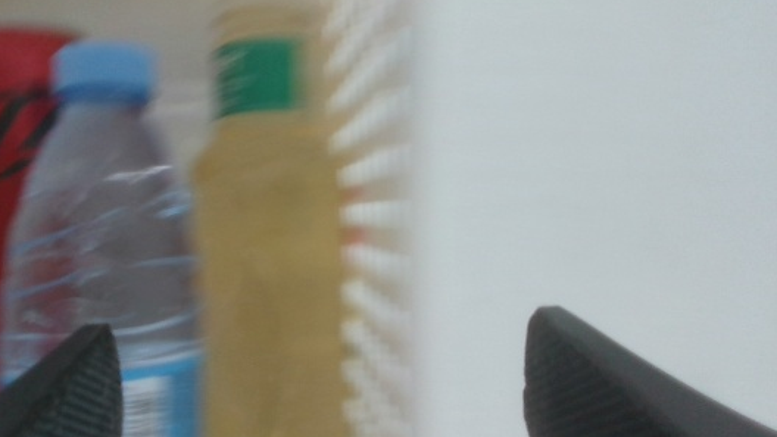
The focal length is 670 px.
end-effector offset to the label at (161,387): Left by 0.047 meters, down by 0.051 meters and forward by 0.065 meters.
